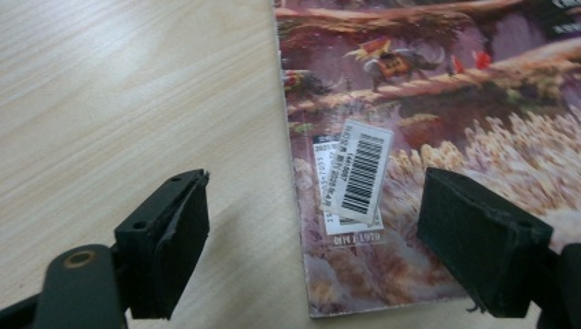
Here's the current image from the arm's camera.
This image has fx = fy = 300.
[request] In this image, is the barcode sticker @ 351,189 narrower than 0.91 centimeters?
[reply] no
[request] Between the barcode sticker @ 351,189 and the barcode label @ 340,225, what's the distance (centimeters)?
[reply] around 1.5 centimeters
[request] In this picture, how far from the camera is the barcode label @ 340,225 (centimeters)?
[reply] around 11.0 centimeters
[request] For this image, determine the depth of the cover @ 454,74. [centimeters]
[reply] around 13.1 centimeters
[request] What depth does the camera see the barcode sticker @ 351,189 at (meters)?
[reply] around 0.115 meters
